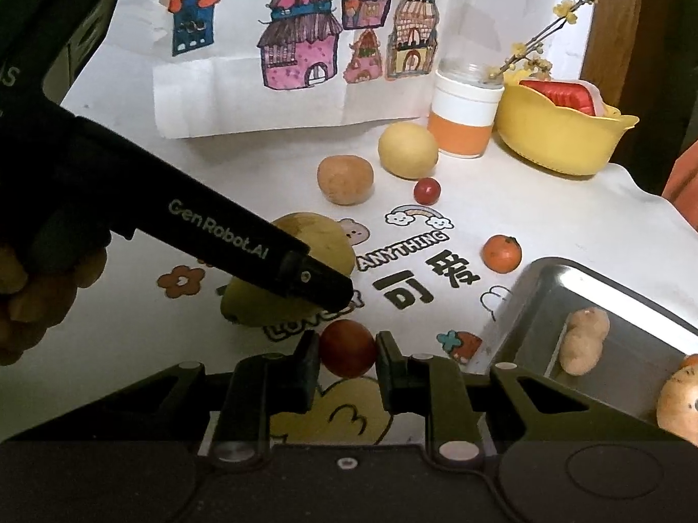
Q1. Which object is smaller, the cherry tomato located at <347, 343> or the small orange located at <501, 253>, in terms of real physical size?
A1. the cherry tomato

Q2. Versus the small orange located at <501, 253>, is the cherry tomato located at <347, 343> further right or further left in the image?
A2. left

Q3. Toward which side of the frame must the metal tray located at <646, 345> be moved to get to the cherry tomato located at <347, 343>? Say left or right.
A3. left

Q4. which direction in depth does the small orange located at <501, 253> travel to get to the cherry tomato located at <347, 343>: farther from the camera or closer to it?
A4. closer

